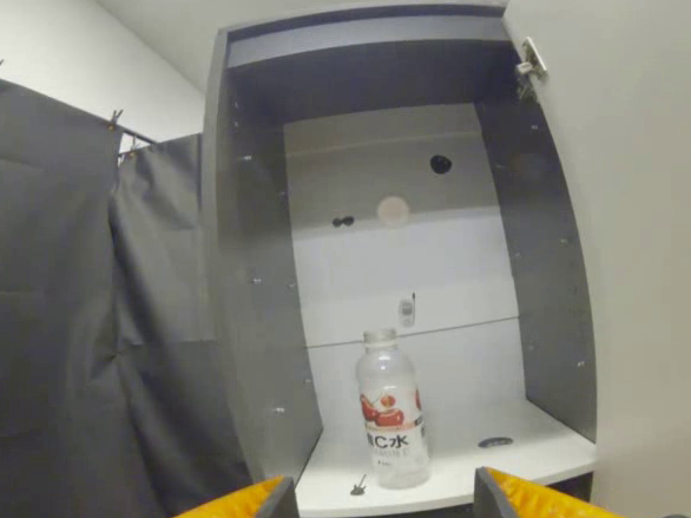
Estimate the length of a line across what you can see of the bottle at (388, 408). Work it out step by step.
Real span: about 6.0 cm
Opposite edges: (363, 413), (419, 403)
Span in the image = sqrt((419 - 363)^2 + (413 - 403)^2) = 57 px
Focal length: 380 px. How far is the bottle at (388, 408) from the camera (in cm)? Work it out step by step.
Depth = focal length * real span / span in the image = 380 * 6.0 / 57 = 40.0 cm
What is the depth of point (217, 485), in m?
0.89
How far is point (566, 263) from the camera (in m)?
0.41
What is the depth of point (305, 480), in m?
0.41
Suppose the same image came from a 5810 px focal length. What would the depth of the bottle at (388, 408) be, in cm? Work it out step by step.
Depth = focal length * real span / span in the image = 5810 * 6.0 / 57 = 611.6 cm
